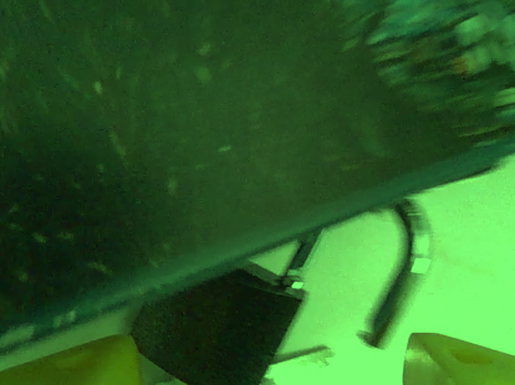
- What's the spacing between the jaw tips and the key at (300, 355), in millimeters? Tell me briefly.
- That's about 43 mm.
